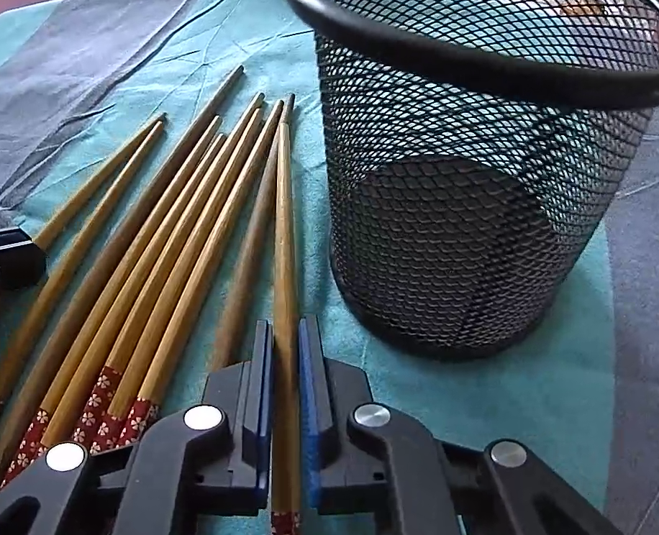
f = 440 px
Q1. When you look at this photo, can you tell me which of the two, the spot at pixel (337,437) or the spot at pixel (162,293), is positioned farther away from the camera that took it?
A1. The spot at pixel (162,293).

Q2. Estimate the distance from the camera to the spot at pixel (641,334).
A2. 4.5 in.

Q3. I'd like to know the distance between the spot at pixel (625,453) and the spot at pixel (192,307).
A3. 5.3 in.

Q4. Quick one: the spot at pixel (192,307) nearer the lens than the spot at pixel (396,222)? True or false?
A4. False.

Q5. What's the depth of the spot at pixel (584,492) in this frame?
A5. 3.6 in.

Q6. From the viewpoint of this shot, is the spot at pixel (625,453) under 6 in away? True or false?
A6. True.

Q7. Taking depth into account, what's the distance between the spot at pixel (337,437) and the spot at pixel (584,492)?
A7. 3.0 in.

Q8. Using depth, how far is the spot at pixel (162,293) from the spot at pixel (641,334)?
A8. 5.9 in.

